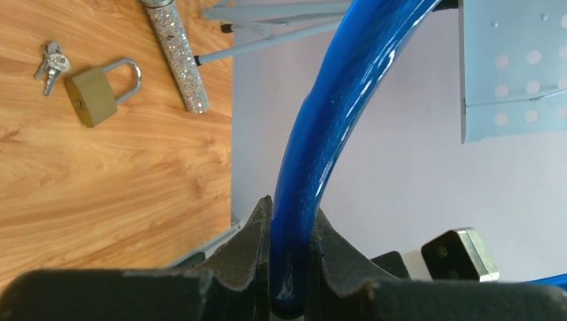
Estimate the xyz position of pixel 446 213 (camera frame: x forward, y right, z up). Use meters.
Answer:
(0.755, 0.367, -0.119)

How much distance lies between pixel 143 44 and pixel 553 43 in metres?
0.583

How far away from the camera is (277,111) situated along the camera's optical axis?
2.737 ft

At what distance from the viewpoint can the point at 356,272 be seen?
7.6cm

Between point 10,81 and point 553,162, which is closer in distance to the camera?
point 10,81

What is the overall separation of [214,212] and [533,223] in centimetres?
68.5

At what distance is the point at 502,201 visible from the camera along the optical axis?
724mm

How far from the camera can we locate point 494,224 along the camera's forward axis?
73.1 centimetres

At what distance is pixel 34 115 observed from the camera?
33.2cm

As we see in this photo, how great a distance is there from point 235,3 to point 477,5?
53.8 cm

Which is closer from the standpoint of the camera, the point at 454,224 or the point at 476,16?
the point at 476,16

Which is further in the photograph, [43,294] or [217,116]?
[217,116]

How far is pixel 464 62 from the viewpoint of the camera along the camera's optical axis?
0.474 meters

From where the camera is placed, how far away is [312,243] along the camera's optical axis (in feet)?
0.321

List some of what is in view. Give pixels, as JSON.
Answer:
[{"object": "cable", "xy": [323, 132]}]

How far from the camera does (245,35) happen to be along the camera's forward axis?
832mm

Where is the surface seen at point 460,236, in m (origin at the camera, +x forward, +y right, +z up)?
(0.243, 0.129, -0.055)

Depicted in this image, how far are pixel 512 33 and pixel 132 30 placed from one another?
53.1 centimetres
